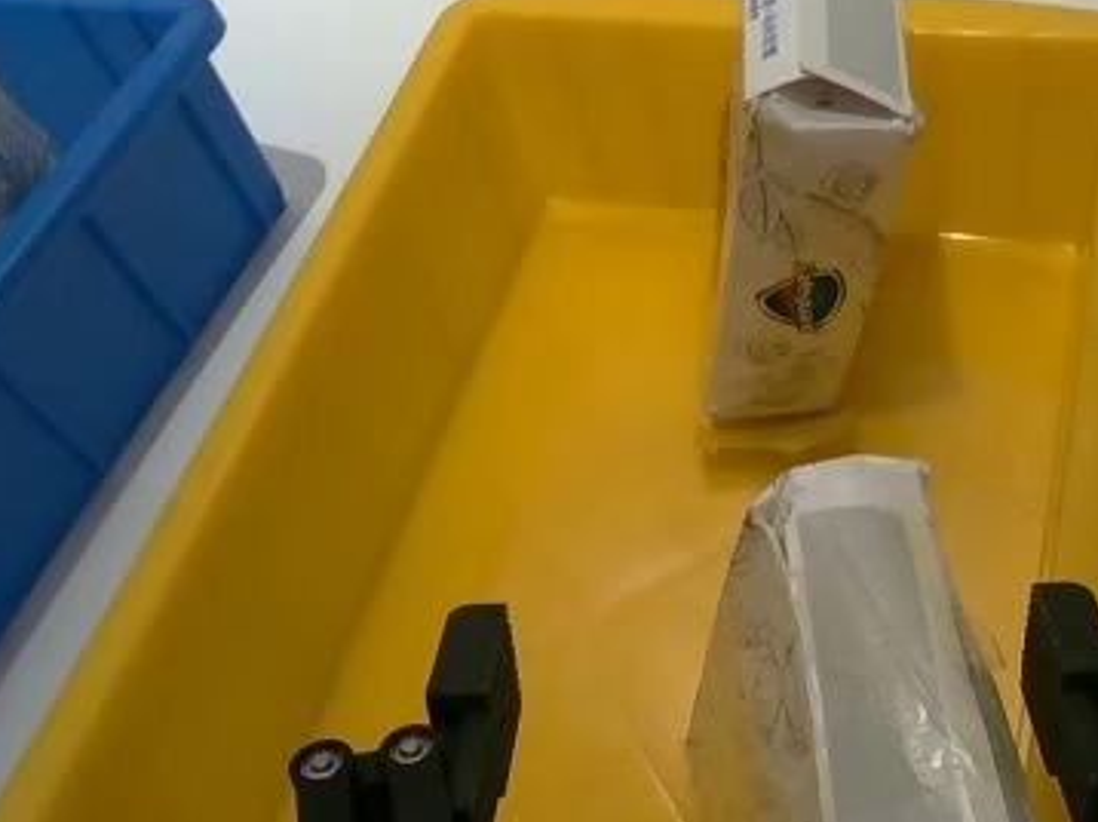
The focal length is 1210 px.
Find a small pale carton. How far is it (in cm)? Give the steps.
Pixel: (823, 118)
Opposite edges: (732, 154), (903, 167)
Apparent span = √((903 - 732)² + (167 - 154)²) = 171 px
True span ≈ 3.3 cm
Distance = focal length · true span / apparent span = 1210 · 3.3 / 171 = 23.4 cm
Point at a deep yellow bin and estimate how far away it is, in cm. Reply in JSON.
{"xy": [461, 409], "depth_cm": 32.6}
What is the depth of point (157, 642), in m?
0.227
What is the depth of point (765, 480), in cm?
30.3
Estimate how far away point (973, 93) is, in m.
0.294
